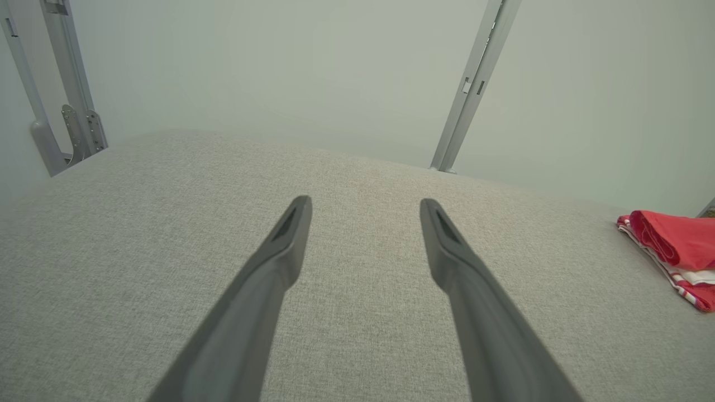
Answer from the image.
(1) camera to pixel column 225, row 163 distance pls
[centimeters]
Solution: About 33.8 centimeters.
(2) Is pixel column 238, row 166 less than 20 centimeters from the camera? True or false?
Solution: False.
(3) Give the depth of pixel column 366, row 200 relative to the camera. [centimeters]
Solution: About 32.6 centimeters.
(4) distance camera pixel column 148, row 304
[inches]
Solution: About 7.1 inches.
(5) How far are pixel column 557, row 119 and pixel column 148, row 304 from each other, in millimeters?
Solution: About 865 millimeters.
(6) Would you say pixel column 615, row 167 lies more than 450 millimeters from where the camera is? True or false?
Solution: True.
